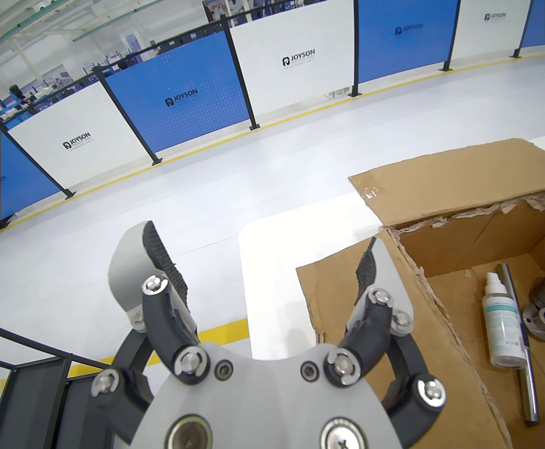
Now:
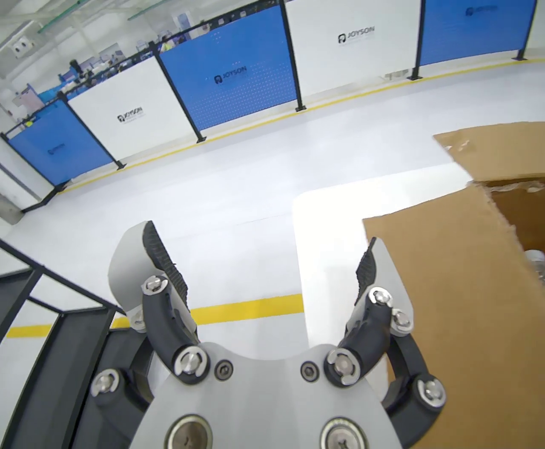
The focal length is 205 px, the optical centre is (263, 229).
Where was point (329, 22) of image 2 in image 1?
[273, 47]
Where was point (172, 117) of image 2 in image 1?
[124, 140]
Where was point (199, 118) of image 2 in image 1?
[153, 140]
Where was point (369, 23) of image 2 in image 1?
[310, 46]
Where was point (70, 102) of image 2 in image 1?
[10, 131]
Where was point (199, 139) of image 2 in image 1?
[154, 161]
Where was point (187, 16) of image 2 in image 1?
[135, 37]
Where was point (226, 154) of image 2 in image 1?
[184, 176]
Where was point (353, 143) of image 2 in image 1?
[304, 158]
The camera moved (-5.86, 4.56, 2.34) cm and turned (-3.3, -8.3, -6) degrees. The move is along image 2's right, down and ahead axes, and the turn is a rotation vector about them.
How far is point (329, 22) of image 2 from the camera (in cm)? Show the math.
Same point in image 1: (273, 47)
Lens distortion: too large to triangulate
Estimated depth ≈ 196.2 cm
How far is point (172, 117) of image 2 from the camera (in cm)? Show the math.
Same point in image 1: (124, 140)
Lens distortion: too large to triangulate
Estimated depth ≈ 261.5 cm
